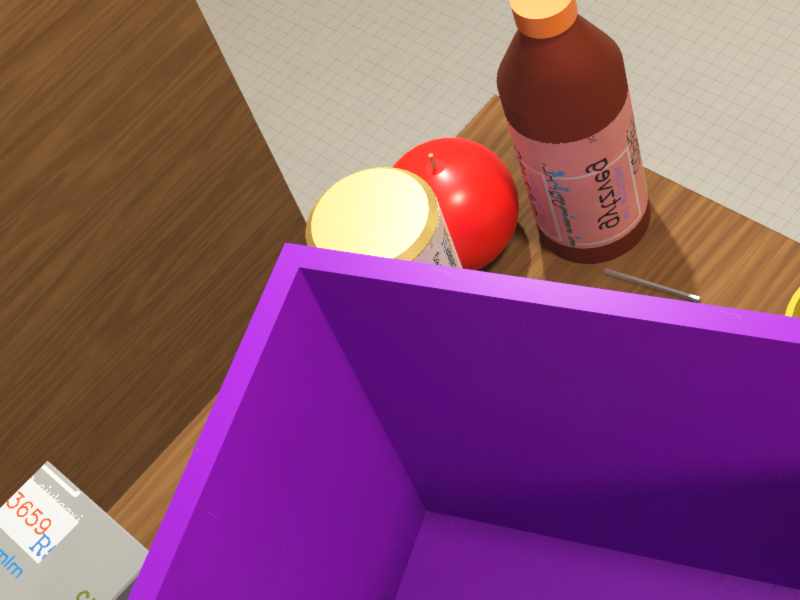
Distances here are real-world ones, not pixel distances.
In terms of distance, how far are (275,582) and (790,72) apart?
1.472 m

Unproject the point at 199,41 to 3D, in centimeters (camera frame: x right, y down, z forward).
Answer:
(-15.7, -20.3, 117.8)

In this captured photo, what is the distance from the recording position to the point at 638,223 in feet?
2.655

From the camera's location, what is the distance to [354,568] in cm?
68.1

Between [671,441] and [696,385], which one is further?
[671,441]

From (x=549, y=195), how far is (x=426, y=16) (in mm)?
1394

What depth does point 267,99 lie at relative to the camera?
2.112m

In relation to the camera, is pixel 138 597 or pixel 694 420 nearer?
pixel 138 597

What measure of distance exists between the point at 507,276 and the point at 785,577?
0.747 ft

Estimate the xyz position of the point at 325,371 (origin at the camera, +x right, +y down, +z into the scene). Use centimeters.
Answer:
(-3.1, 3.0, 62.0)

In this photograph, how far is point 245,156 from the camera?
1282 millimetres

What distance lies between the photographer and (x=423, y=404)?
0.652 meters

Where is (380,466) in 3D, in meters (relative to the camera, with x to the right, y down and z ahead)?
(-0.009, 0.077, 0.692)

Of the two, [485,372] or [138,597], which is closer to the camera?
[138,597]

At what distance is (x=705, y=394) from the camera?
0.563 m

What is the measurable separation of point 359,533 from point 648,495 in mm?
131

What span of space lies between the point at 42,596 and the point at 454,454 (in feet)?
0.702

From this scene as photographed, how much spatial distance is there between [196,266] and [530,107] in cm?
62.6

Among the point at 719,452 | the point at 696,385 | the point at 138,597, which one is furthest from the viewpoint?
the point at 719,452

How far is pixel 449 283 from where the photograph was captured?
562 mm

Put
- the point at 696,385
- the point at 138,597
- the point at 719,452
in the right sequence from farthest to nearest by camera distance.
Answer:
1. the point at 719,452
2. the point at 696,385
3. the point at 138,597

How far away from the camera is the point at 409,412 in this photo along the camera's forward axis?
26.15 inches

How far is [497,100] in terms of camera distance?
0.902 meters
